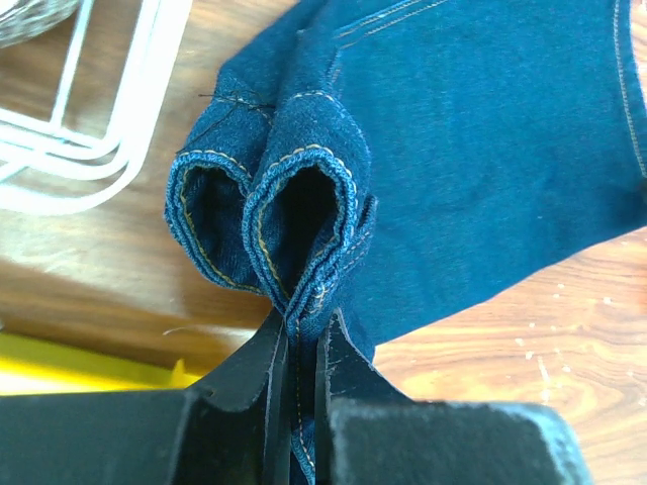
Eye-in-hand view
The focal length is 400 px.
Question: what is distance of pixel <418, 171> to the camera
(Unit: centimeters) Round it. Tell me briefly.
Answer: Pixel <418, 171> lies at roughly 27 centimeters from the camera.

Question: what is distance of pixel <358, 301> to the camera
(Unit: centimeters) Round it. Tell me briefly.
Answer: Pixel <358, 301> lies at roughly 27 centimeters from the camera.

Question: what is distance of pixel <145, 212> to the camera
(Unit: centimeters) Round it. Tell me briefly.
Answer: Pixel <145, 212> lies at roughly 21 centimeters from the camera.

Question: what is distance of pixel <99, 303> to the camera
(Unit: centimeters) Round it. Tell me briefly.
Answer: Pixel <99, 303> lies at roughly 21 centimeters from the camera.

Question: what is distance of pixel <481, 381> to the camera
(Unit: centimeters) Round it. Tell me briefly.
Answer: Pixel <481, 381> lies at roughly 35 centimeters from the camera.

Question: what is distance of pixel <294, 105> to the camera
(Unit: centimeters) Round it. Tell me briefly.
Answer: Pixel <294, 105> lies at roughly 12 centimeters from the camera.

